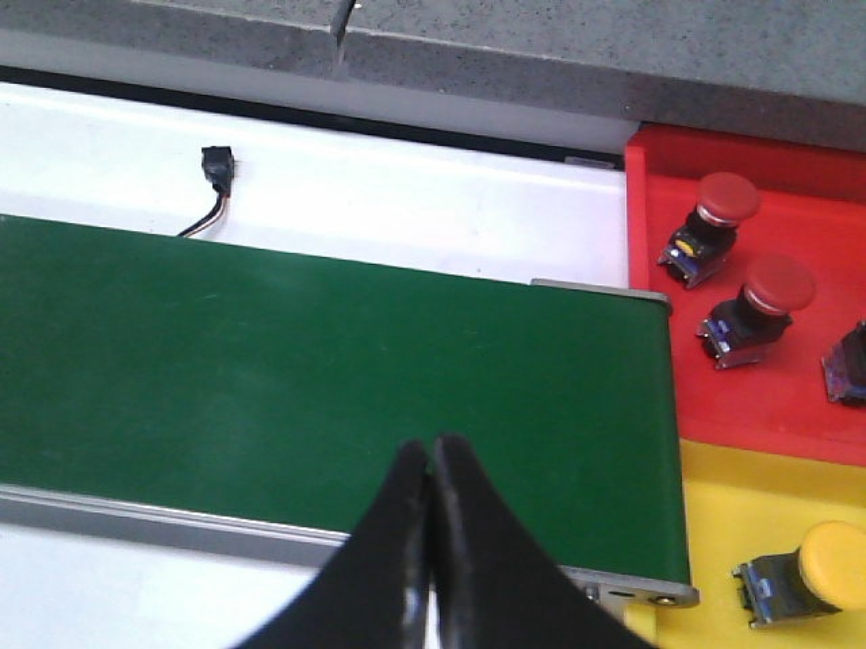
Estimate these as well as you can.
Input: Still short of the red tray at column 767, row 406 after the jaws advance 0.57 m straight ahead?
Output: No
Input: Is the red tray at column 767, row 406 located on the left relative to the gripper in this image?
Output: No
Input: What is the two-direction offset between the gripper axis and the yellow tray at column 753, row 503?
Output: Right by 0.18 m, down by 0.16 m
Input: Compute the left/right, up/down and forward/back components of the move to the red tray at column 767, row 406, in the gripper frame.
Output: Right by 0.20 m, down by 0.13 m, forward by 0.27 m
